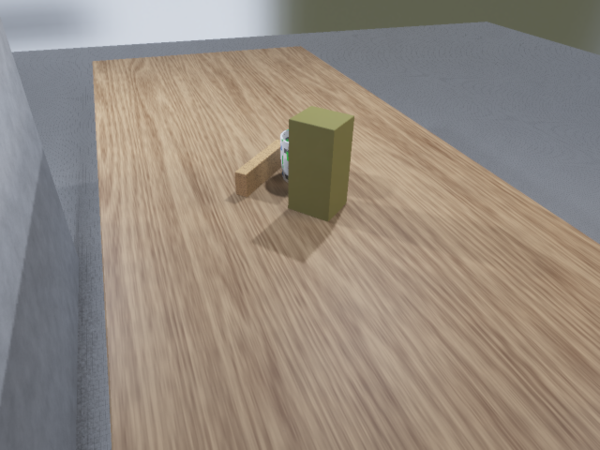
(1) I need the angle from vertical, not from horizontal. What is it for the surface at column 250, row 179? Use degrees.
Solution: 0
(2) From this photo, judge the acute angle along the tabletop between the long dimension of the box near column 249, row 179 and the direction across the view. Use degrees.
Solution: 64
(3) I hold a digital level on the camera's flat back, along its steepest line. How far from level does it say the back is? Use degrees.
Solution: 55
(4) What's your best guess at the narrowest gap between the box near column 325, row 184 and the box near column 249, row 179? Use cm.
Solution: 8
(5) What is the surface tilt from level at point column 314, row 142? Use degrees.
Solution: 90
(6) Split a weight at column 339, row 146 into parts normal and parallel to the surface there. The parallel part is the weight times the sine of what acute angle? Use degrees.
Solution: 90
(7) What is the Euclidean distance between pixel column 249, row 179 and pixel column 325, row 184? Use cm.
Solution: 15
